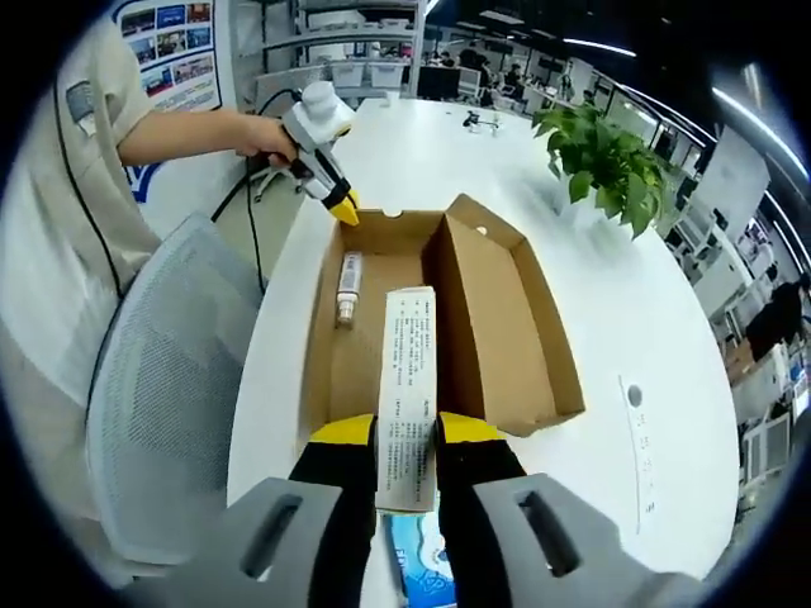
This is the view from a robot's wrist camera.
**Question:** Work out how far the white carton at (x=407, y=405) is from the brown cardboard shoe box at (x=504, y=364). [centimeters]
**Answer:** roughly 18.1 cm

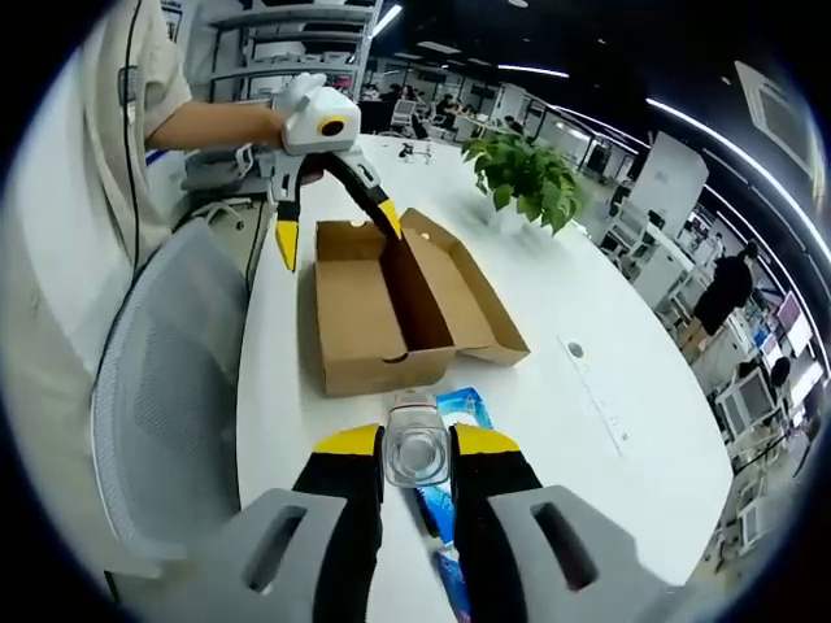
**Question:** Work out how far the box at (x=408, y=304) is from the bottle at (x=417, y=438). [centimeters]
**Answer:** roughly 34.3 cm

